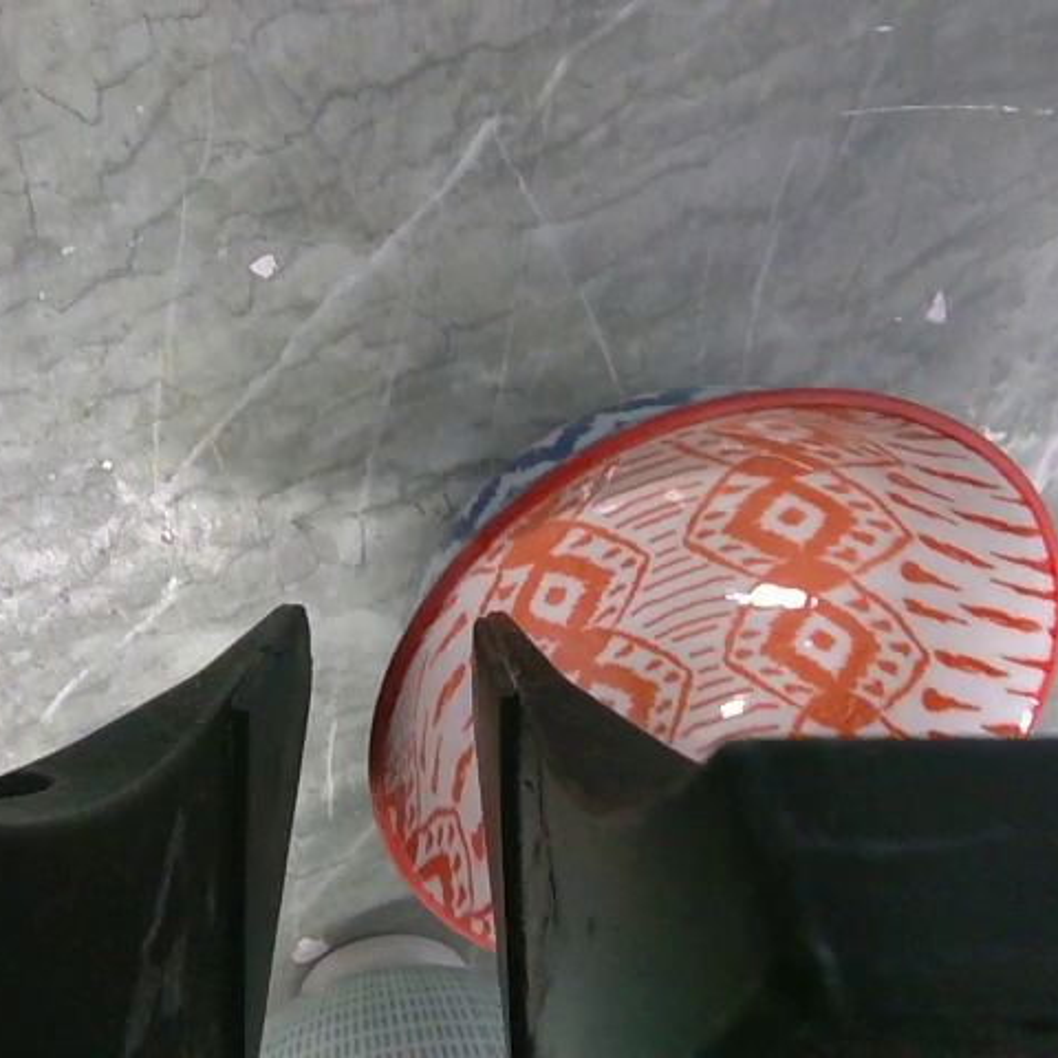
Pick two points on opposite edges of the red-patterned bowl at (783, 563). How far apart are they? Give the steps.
Actual span ≈ 11.3 cm
Opposite edges: (372, 760), (1036, 498)
Apparent span = sqrt((1036 - 372)^2 + (760 - 498)^2) = 714 px
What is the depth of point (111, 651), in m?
0.183
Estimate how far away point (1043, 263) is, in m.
0.176
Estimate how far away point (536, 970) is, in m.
0.084
